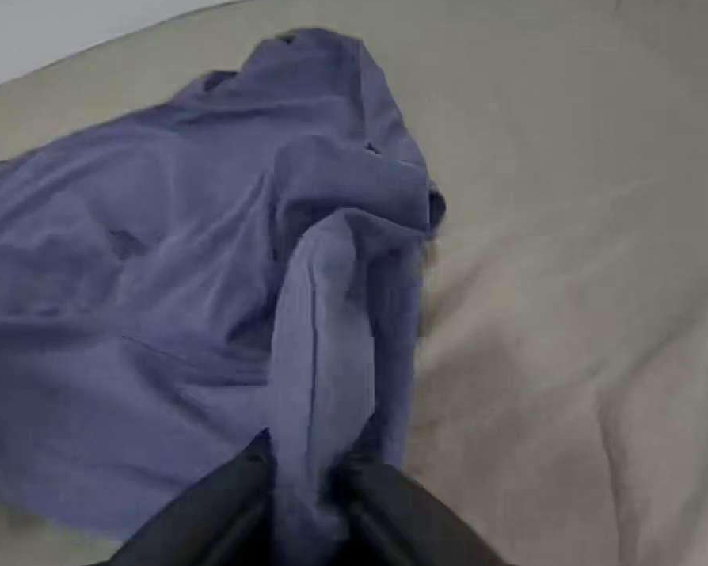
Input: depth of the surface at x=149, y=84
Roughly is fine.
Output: Close to 49 centimeters.
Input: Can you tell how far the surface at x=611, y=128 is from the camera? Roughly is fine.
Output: I'd say 28 centimeters.
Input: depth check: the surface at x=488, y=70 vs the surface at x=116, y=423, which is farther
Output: The surface at x=488, y=70.
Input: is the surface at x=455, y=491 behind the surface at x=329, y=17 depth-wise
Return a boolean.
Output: false
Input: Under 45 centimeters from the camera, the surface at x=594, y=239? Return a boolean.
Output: true
